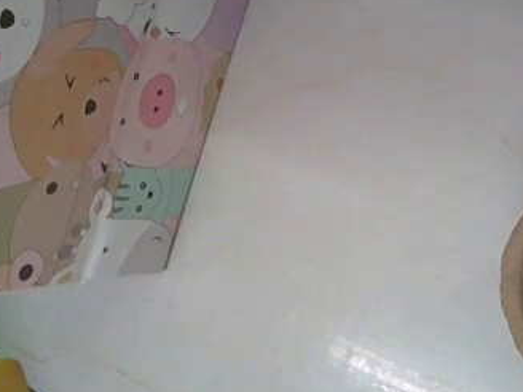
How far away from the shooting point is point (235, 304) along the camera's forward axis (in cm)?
34.2

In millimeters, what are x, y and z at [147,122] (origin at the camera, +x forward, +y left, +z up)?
(320, 56, 37)

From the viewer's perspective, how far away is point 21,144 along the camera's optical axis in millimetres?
268

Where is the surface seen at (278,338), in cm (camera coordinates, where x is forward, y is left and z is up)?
(32.4, -0.9, -7.2)

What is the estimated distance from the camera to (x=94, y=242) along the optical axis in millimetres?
326

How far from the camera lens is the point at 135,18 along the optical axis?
288 mm

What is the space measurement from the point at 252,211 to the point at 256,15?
0.345 feet

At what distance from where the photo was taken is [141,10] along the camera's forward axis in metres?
0.289

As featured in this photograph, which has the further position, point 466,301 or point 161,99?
point 161,99

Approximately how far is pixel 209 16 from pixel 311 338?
0.170 metres

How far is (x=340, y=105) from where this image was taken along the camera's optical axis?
0.988 feet

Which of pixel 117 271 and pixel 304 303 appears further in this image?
pixel 117 271

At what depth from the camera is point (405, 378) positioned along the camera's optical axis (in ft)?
0.914

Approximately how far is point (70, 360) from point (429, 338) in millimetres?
258

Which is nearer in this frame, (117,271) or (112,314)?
(117,271)

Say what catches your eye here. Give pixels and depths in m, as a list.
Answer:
- tabletop (349,265): 0.297 m

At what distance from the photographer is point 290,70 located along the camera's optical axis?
12.60 inches

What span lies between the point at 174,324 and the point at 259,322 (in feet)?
0.206
